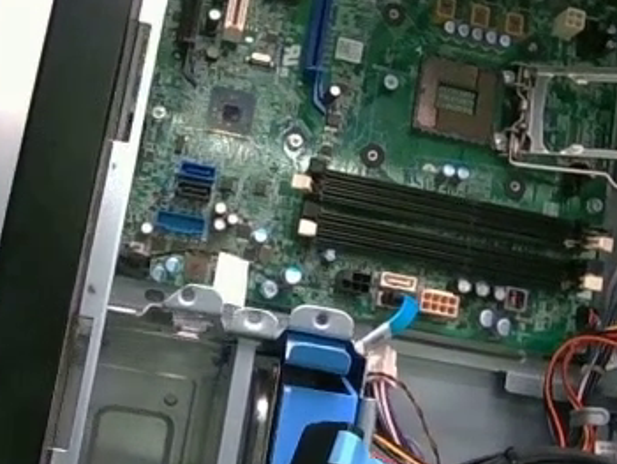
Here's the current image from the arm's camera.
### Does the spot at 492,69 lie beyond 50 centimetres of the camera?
No

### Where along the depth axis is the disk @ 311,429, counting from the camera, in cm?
18.1 centimetres

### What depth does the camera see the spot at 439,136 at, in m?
0.364 metres

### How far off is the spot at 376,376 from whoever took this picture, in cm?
33.0 centimetres

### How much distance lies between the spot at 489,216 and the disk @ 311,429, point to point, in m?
0.204 metres

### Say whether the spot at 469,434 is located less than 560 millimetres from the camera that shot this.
Yes

